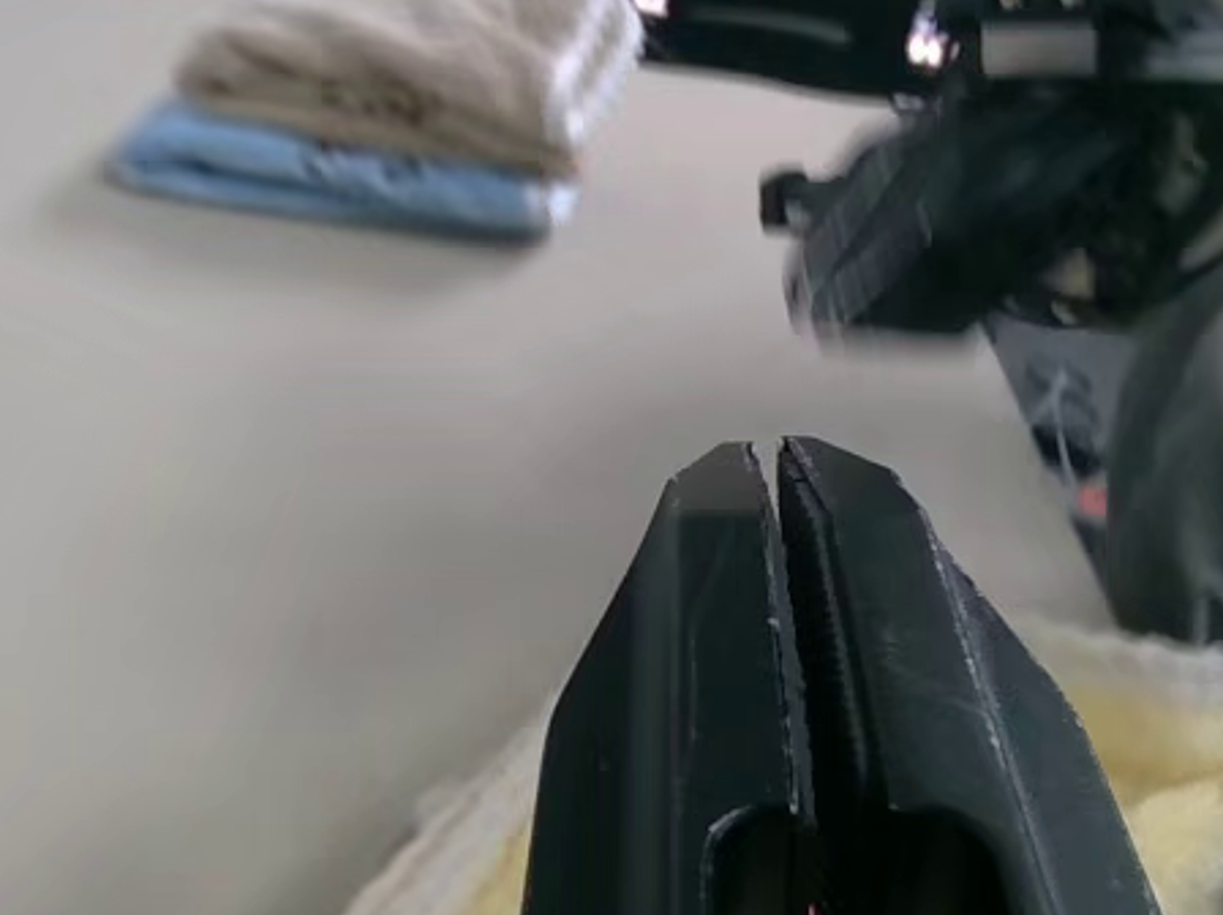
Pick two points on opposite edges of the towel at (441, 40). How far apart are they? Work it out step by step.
True size ≈ 15.0 cm
Edge pixels: (243, 0), (624, 77)
Size in pixels = √((624 - 243)² + (77 - 0)²) = 389 px
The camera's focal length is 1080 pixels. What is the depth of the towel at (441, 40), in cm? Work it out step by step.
Depth = focal length · true size / size in pixels = 1080 · 15.0 / 389 = 41.6 cm
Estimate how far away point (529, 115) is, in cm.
40.0
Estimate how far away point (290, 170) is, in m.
0.409
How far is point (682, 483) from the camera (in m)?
0.086
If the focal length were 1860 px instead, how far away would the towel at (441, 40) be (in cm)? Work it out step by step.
Depth = focal length · true size / size in pixels = 1860 · 15.0 / 389 = 71.7 cm
